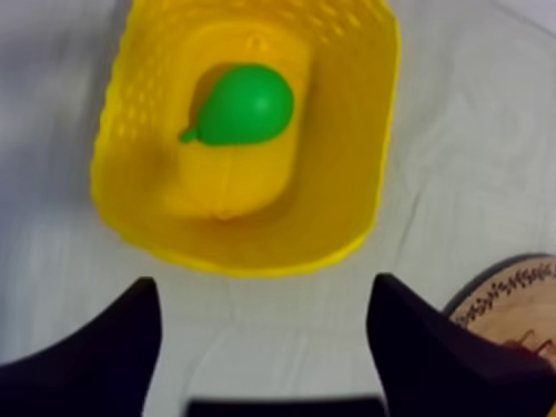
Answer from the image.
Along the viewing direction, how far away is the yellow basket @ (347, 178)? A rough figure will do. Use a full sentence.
The yellow basket @ (347, 178) sits 331 millimetres from the camera.
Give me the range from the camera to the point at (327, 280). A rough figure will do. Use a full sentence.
Relative to the camera, the point at (327, 280) sits at a depth of 403 millimetres.
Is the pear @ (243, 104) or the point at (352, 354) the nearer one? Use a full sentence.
Between the point at (352, 354) and the pear @ (243, 104), the nearer to the camera turns out to be the pear @ (243, 104).
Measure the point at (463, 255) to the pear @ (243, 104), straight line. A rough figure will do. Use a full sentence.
The Euclidean distance from the point at (463, 255) to the pear @ (243, 104) measures 279 millimetres.
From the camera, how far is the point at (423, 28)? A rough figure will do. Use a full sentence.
The point at (423, 28) lies at roughly 406 millimetres from the camera.
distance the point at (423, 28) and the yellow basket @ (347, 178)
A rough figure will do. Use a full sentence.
The direct distance between the point at (423, 28) and the yellow basket @ (347, 178) works out to 208 millimetres.
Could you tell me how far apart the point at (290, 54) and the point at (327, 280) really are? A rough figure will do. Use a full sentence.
The distance separating the point at (290, 54) and the point at (327, 280) is roughly 214 millimetres.
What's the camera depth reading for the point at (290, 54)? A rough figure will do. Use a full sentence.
The camera's distance to the point at (290, 54) comes out to 378 millimetres.
